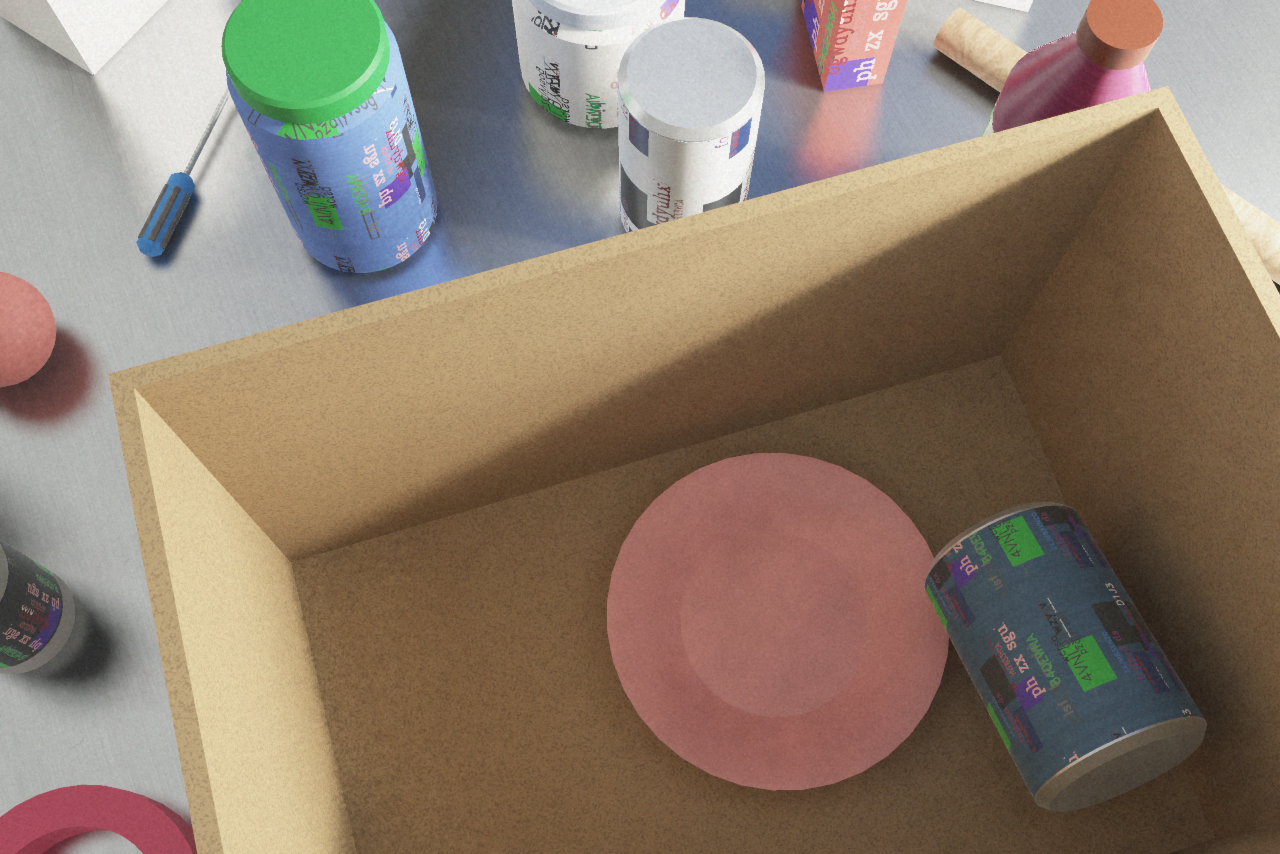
the plate at x=776, y=621 depth (inches):
24.7
distance to pixel x=953, y=437 minus distance to the jar at x=333, y=127 (inches):
3.5
the can at x=1061, y=657 vs the screwdriver at x=173, y=198 closest:
can
